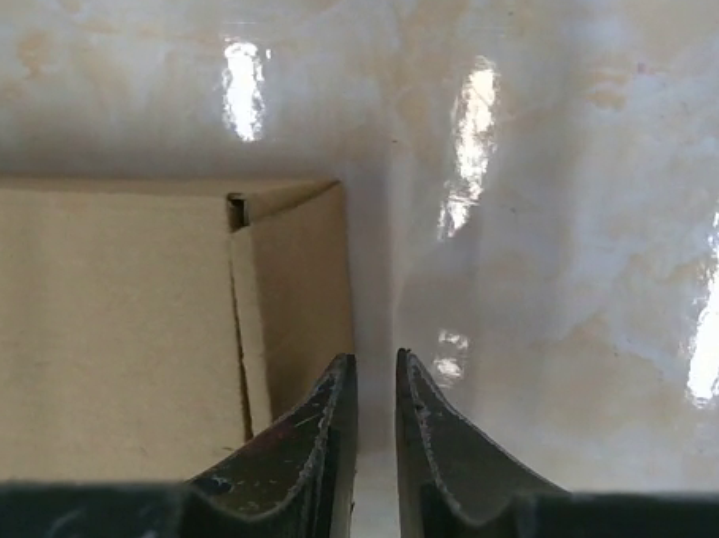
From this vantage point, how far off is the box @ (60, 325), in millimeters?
That's 146 mm.
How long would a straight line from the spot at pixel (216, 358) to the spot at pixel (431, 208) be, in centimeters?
About 6.7 cm apart.
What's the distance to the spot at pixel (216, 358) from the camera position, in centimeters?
The camera is 13.3 cm from the spot at pixel (216, 358).
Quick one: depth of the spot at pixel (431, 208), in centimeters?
It's about 16.3 cm away.
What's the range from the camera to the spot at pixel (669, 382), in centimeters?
The depth is 15.4 cm.
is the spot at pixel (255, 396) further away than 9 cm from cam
Yes
